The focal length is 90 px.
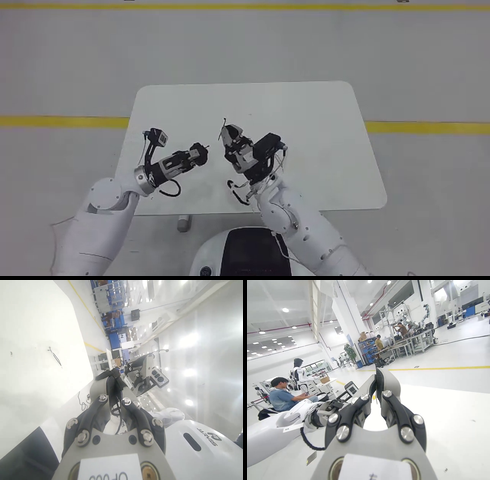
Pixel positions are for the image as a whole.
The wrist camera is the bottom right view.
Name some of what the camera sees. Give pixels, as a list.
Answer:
- thin black zip tie [376, 400]

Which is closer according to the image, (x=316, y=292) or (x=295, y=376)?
(x=295, y=376)

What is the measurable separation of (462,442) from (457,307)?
7.323 m

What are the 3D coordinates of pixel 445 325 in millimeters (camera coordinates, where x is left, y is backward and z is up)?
(-4409, -5385, 3062)

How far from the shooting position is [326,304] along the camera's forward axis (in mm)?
5284

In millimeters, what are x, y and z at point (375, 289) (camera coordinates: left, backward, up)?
(24, -5431, 5403)

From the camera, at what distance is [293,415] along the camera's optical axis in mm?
253

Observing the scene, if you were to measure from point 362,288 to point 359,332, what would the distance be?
2.576m

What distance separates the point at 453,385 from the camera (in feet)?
4.654

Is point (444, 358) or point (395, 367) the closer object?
point (444, 358)

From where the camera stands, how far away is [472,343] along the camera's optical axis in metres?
2.589

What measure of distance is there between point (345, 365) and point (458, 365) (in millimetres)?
6593

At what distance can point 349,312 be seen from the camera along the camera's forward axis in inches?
190.37

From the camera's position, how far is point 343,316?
4.670 m

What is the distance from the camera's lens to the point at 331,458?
4.8 centimetres

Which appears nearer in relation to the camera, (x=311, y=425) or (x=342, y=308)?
(x=311, y=425)

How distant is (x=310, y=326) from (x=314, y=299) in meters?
2.414

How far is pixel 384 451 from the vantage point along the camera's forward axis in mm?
49
